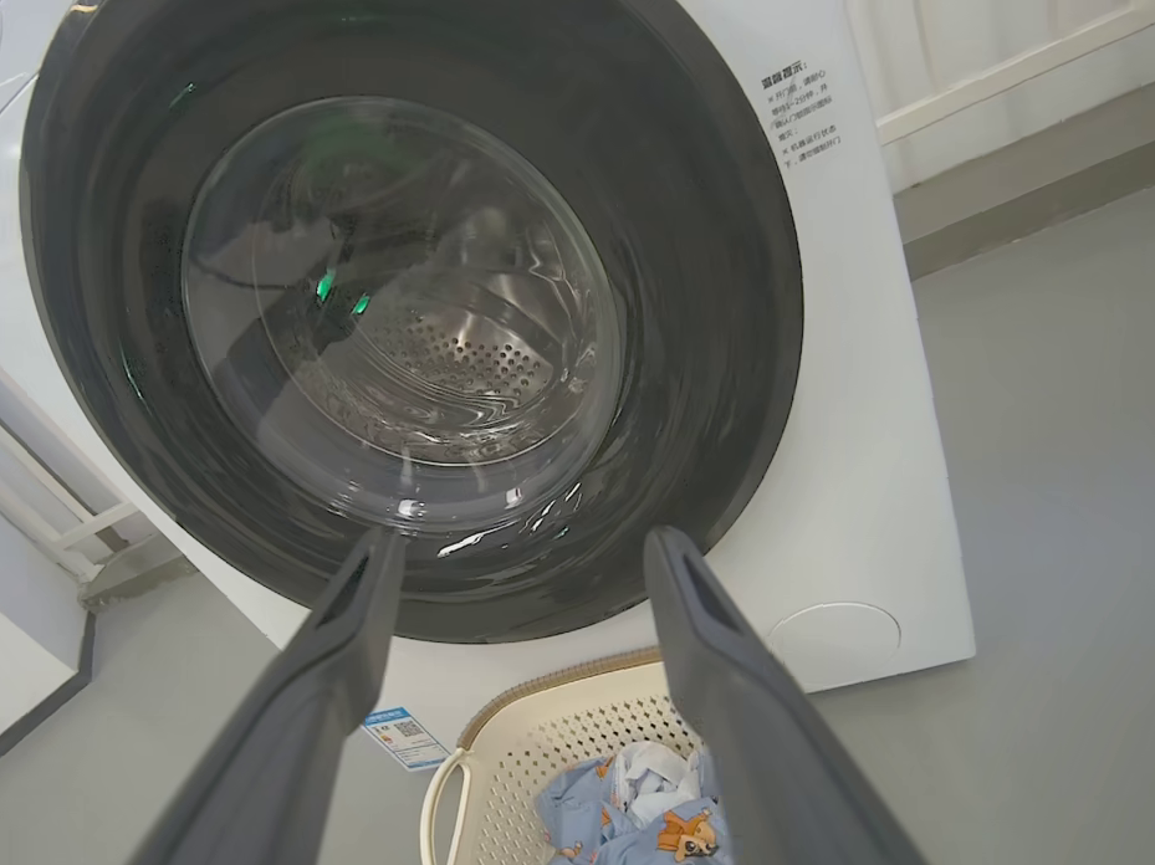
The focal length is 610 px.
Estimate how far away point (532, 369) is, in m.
0.43
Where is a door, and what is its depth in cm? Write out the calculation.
Pixel: (705, 312)
Endpoints: (44, 321), (801, 321)
Span in the image = 801 − 44 = 757 px
True span ≈ 44.8 cm
Distance from the camera = focal length × true span ÷ span in the image = 610 × 44.8 ÷ 757 = 36.1 cm
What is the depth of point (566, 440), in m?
0.43
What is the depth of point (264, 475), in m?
0.45
